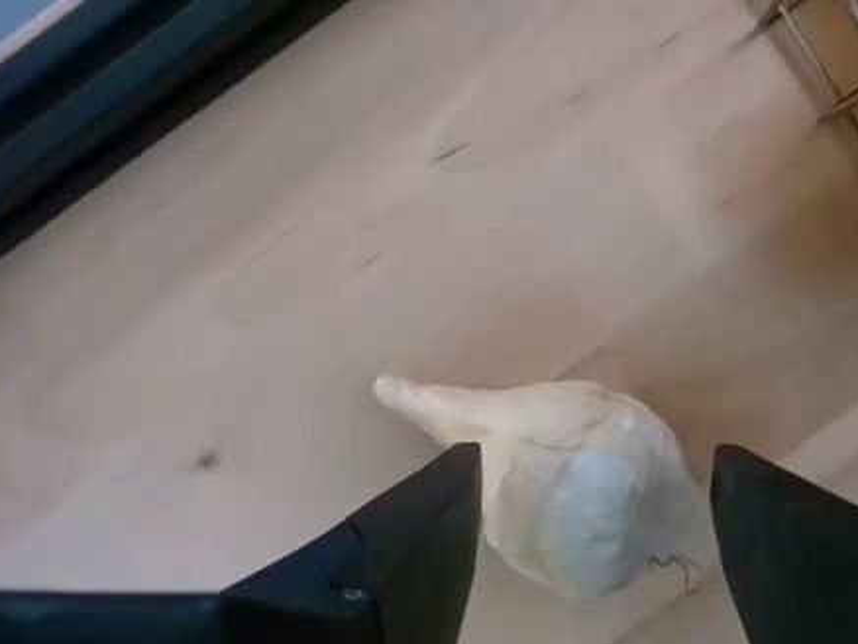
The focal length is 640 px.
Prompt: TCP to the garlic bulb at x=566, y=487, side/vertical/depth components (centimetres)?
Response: 0.3 centimeters to the left, 0.2 centimeters down and 0.3 centimeters back.

